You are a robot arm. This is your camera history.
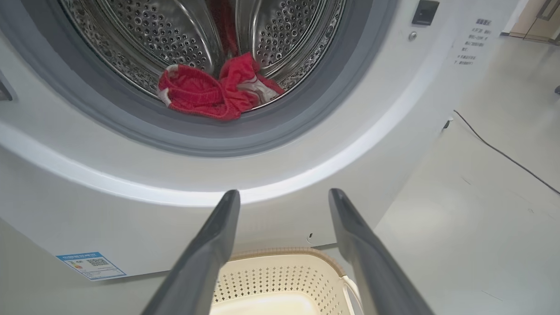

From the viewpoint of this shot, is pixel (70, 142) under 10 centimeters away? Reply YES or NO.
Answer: NO
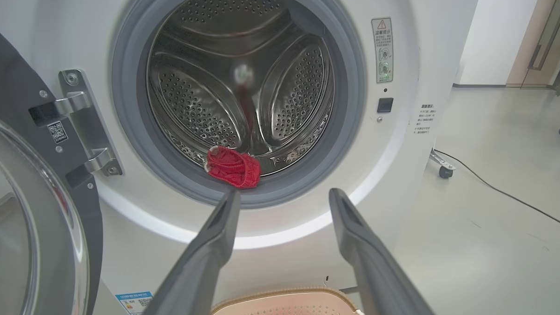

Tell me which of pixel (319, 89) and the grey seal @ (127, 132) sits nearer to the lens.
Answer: the grey seal @ (127, 132)
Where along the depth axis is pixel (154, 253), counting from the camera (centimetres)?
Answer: around 35 centimeters
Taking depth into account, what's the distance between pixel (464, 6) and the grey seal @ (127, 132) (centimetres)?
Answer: around 43 centimeters
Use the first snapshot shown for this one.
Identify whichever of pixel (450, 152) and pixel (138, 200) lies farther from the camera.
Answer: pixel (450, 152)
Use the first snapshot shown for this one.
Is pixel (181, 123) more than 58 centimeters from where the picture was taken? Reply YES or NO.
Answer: NO
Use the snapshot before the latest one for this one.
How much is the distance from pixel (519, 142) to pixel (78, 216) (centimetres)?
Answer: around 140 centimeters
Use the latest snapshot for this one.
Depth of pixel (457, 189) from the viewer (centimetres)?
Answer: around 87 centimeters
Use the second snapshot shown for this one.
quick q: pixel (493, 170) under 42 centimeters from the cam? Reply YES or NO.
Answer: NO
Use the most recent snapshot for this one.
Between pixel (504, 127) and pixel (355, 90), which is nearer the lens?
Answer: pixel (355, 90)
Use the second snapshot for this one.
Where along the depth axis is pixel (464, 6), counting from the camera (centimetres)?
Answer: around 25 centimeters
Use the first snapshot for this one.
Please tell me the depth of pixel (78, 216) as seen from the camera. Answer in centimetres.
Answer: around 26 centimeters
